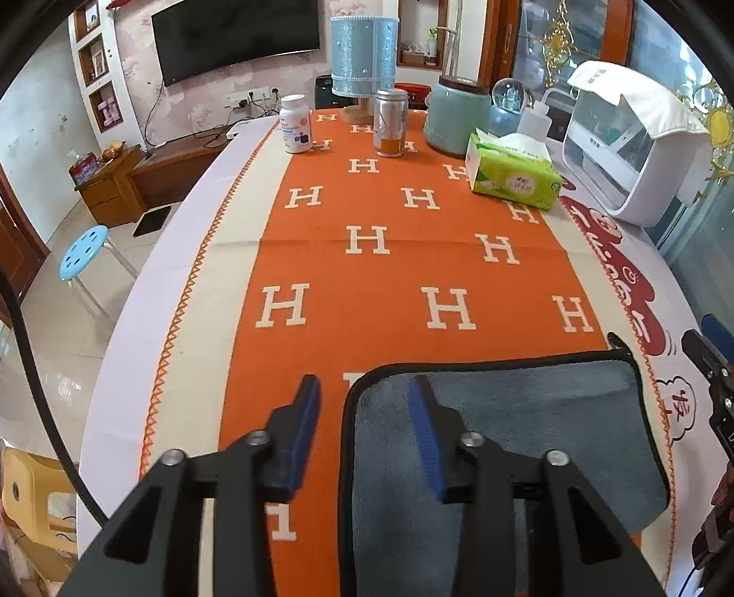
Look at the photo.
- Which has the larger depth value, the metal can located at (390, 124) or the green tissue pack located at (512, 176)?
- the metal can
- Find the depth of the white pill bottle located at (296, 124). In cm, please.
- roughly 40.5 centimeters
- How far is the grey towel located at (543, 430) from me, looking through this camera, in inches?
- roughly 7.0 inches
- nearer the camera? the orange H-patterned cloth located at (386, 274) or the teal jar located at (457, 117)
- the orange H-patterned cloth
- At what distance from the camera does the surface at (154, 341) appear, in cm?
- roughly 22.9 centimeters
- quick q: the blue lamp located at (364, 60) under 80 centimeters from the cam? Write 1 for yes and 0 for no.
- 1
